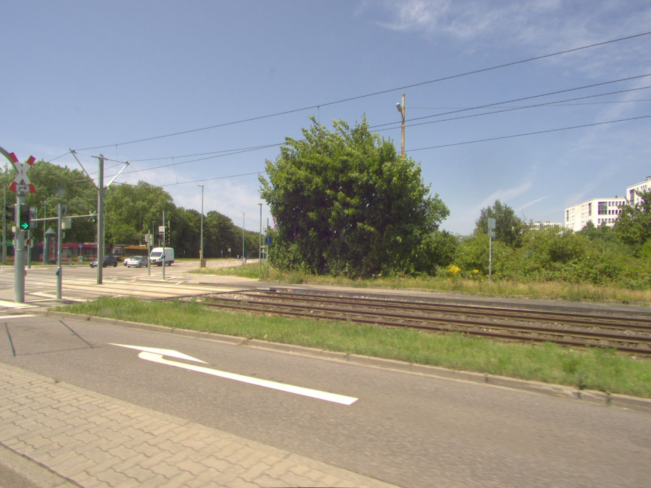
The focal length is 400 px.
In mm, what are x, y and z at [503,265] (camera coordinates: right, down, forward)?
(9634, 1128, 22094)

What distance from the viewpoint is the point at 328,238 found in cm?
2759

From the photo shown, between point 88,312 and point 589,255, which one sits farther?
point 589,255

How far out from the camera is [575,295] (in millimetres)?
18131

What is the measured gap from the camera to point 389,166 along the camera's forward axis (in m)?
22.2

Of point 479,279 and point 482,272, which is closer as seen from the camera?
point 479,279

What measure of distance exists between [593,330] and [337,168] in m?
16.7

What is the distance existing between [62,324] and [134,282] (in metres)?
16.3

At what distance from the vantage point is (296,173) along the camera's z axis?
26163mm

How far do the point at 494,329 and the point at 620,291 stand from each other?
36.7 feet

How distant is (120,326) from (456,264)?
1882cm

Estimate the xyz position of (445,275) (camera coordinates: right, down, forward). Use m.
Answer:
(6.71, 1.70, 22.64)

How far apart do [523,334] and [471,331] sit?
45.7 inches

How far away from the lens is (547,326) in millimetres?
10971

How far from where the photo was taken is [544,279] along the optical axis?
19724mm

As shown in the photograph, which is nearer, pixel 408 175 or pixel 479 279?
pixel 479 279

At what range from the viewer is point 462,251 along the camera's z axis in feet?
78.3

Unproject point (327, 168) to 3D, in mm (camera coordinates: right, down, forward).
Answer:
(115, -4526, 25178)

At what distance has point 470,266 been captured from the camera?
22.7m

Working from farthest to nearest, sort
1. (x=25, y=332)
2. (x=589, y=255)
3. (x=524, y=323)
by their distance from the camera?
1. (x=589, y=255)
2. (x=524, y=323)
3. (x=25, y=332)

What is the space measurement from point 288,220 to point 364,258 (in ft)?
21.8

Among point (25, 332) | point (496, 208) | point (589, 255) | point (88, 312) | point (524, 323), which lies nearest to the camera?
point (25, 332)

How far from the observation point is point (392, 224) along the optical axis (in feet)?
81.8
